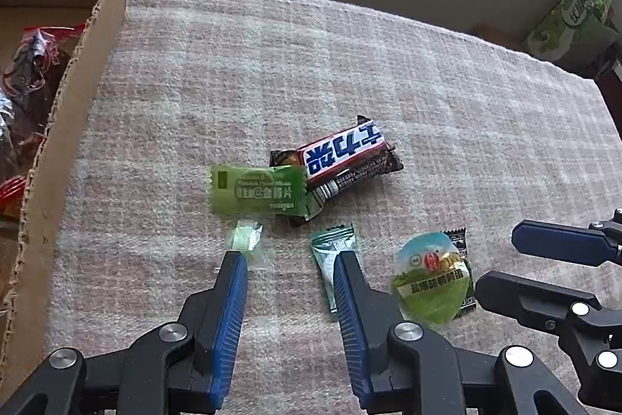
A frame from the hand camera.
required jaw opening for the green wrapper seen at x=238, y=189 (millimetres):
23
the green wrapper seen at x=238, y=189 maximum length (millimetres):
47
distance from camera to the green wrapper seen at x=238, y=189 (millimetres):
182
